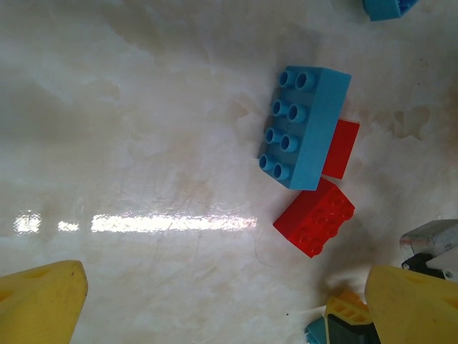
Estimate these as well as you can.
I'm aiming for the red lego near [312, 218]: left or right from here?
right
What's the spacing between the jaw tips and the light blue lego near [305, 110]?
3.6 inches
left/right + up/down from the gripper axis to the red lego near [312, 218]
right by 2.2 inches / down by 1.4 inches
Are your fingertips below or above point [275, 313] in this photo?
above
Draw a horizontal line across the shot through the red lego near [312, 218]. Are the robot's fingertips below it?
yes
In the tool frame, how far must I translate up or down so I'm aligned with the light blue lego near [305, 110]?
up by 1.5 inches
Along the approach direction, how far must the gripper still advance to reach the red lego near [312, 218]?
3.3 inches
